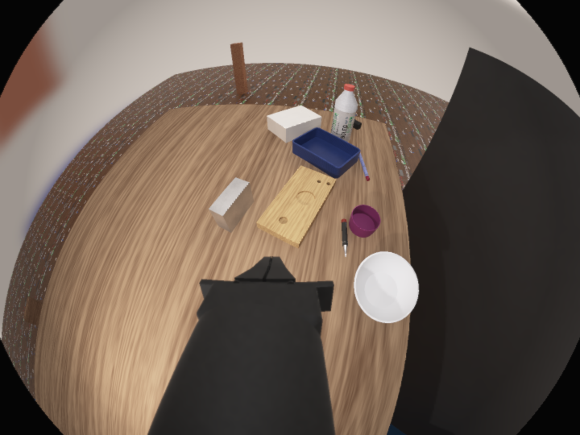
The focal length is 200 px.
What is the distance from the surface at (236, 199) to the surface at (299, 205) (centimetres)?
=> roughly 13.3 cm
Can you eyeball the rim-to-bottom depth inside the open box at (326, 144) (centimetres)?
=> roughly 3.4 cm
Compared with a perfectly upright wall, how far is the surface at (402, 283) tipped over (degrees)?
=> roughly 51°
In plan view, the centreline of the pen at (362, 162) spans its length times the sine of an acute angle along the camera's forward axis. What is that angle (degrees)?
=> roughly 89°
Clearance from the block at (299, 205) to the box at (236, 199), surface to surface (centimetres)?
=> roughly 4.4 cm
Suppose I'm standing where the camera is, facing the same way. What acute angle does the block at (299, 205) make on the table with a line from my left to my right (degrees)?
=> roughly 61°
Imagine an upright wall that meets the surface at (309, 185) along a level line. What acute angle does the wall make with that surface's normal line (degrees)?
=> roughly 0°
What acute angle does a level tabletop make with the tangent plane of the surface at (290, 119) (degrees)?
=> roughly 0°
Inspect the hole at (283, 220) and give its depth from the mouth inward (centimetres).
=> roughly 0.7 cm
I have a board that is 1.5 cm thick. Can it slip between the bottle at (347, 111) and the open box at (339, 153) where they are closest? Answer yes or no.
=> yes
